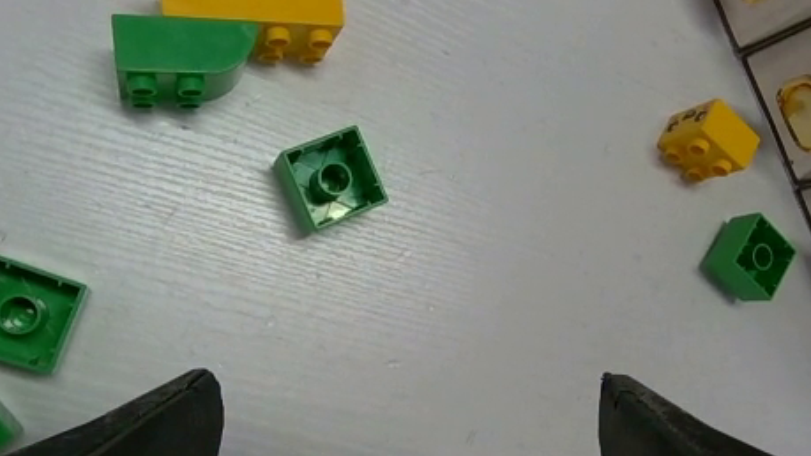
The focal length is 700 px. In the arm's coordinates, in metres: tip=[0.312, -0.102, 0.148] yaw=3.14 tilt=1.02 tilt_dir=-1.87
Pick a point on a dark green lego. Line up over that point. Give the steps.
Dark green lego: at (18, 311)
Where the gripper would land: (276, 374)
Offset right in the image ≈ -0.088 m
Offset up in the image ≈ 0.022 m
Image right, in the arm's axes = (cos(yaw), sin(yaw)) = (cos(3.14), sin(3.14)) = (-1.000, 0.002)
Image up, in the arm's axes = (-sin(yaw), cos(yaw)) = (-0.002, -1.000)
Move = offset right · image right + offset up · image up = -0.088 · (-1.000, 0.002) + 0.022 · (-0.002, -1.000) = (0.088, -0.022) m
Target = tip + move = (0.312, -0.102) + (0.088, -0.022) = (0.400, -0.124) m
Length of the move = √(0.088² + (-0.022)²) = 0.091 m
Lined up to begin with (within 0.02 m)? 0.091 ≥ 0.02, so no
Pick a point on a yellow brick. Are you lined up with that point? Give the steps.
Yellow brick: at (294, 4)
Where the gripper would land: (276, 374)
Offset right in the image ≈ -0.003 m
Offset up in the image ≈ 0.133 m
Image right, in the arm's axes = (cos(yaw), sin(yaw)) = (cos(3.14), sin(3.14)) = (-1.000, 0.002)
Image up, in the arm's axes = (-sin(yaw), cos(yaw)) = (-0.002, -1.000)
Move = offset right · image right + offset up · image up = -0.003 · (-1.000, 0.002) + 0.133 · (-0.002, -1.000) = (0.003, -0.133) m
Target = tip + move = (0.312, -0.102) + (0.003, -0.133) = (0.315, -0.235) m
Length of the move = √(0.003² + (-0.133)²) = 0.133 m
Lined up (within 0.02 m)? 0.133 ≥ 0.02, so no
